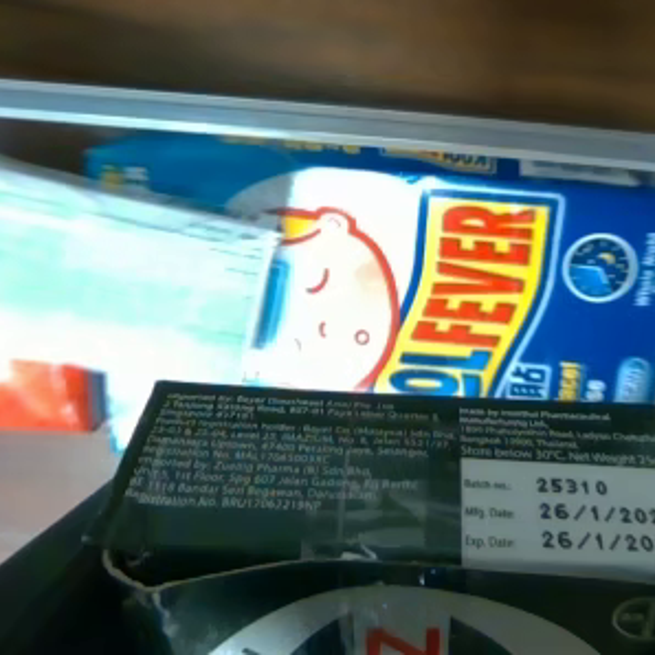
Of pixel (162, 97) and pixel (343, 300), pixel (162, 97) is lower.
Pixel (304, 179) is 3.2 centimetres above the tabletop.
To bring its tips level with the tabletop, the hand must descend 15.4 centimetres.
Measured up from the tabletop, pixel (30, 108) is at 0.0 centimetres.
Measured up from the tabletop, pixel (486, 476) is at 16.9 centimetres.
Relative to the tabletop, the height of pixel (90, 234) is 6.2 centimetres.
